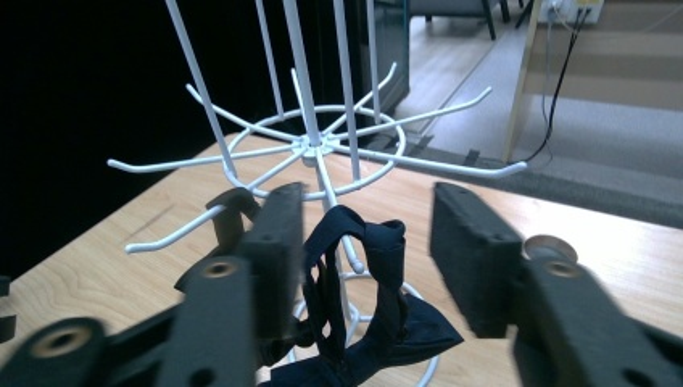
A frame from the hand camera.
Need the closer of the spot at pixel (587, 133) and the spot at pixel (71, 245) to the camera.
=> the spot at pixel (71, 245)
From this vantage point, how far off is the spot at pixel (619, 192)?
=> approx. 134.3 cm
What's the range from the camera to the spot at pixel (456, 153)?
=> approx. 166.0 cm
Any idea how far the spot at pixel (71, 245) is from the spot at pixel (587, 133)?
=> approx. 199.5 cm
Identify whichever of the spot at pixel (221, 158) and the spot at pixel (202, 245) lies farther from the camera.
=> the spot at pixel (202, 245)
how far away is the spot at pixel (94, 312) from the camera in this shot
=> approx. 37.5 cm
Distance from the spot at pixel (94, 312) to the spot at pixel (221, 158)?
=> approx. 31.1 cm
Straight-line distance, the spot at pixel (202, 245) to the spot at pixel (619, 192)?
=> approx. 154.7 cm
